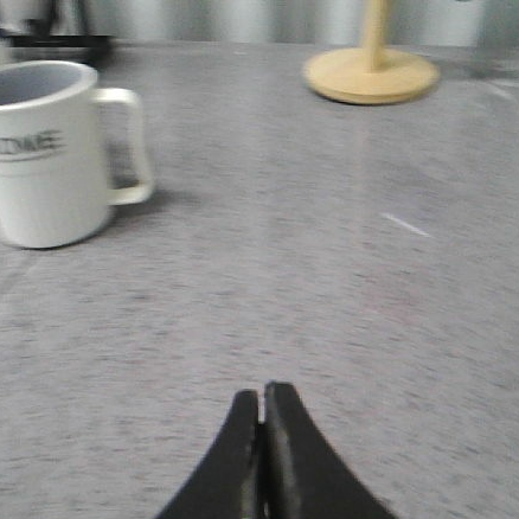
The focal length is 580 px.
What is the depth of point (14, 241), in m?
0.376
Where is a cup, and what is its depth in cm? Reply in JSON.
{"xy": [27, 117], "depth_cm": 32.0}
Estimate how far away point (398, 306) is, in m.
0.318
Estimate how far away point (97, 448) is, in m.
0.254
